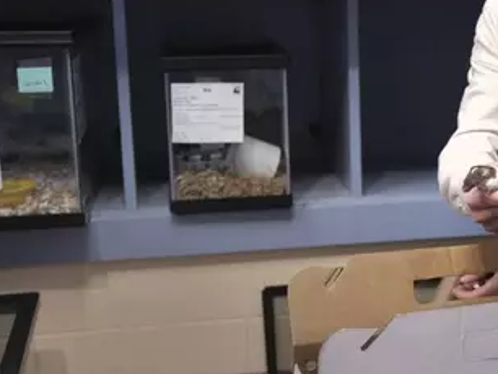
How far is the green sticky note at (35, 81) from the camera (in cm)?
147.4
